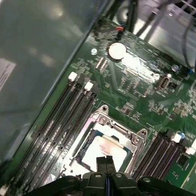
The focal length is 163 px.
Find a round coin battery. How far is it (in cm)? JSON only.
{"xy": [116, 50], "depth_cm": 19.0}
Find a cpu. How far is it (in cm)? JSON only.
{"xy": [106, 147], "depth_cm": 18.7}
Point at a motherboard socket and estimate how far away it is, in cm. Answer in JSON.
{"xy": [139, 136], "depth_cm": 19.1}
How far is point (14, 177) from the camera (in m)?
0.189
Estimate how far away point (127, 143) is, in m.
0.189
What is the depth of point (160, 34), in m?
0.212
